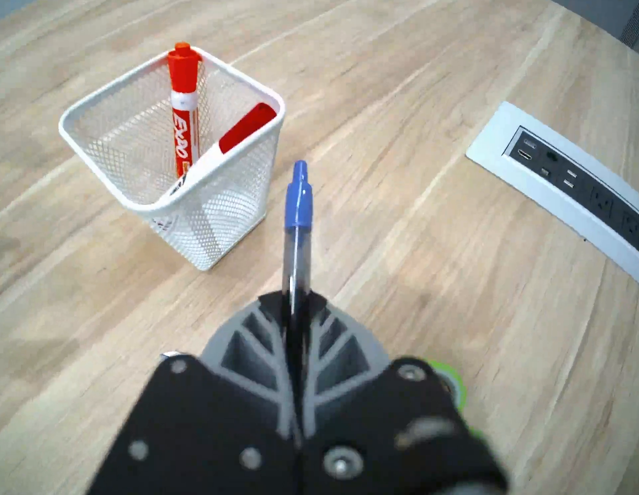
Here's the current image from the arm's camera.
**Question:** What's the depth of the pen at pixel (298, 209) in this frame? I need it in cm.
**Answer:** 11.8cm

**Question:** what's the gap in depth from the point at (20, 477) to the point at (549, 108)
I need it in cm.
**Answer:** 20.1cm

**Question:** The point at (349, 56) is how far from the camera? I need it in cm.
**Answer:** 36.5cm

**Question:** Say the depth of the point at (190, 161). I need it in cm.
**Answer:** 21.9cm

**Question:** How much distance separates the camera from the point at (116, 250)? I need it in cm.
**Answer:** 23.2cm

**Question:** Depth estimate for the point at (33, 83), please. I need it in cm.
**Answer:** 31.3cm

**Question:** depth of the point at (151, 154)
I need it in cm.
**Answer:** 20.9cm

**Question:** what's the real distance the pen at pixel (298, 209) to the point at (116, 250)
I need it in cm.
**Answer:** 18.7cm

